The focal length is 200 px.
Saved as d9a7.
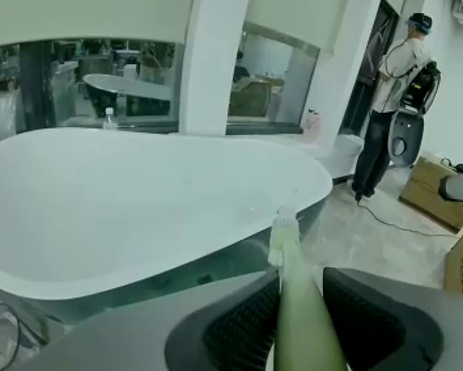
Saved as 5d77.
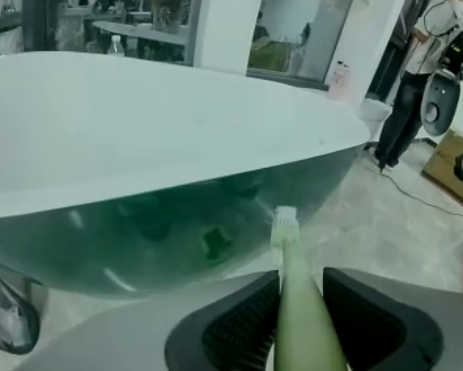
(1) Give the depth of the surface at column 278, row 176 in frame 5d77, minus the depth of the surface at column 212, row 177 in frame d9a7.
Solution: -68.3 cm
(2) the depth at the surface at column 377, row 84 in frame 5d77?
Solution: 150.4 cm
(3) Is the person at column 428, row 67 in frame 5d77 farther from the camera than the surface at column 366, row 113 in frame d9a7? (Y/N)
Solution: N
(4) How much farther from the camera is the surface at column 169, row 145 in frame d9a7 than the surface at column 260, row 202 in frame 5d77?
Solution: 52.4 cm
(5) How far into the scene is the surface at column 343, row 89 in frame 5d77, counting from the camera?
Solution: 108.3 cm
